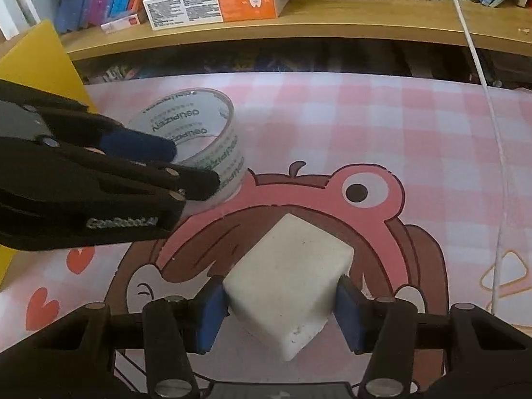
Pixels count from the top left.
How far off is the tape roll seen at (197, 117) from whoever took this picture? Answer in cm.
Maybe 26.6 centimeters.
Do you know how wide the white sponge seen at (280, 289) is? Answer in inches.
2.0 inches wide.
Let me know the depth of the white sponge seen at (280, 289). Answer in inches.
5.2 inches or so.
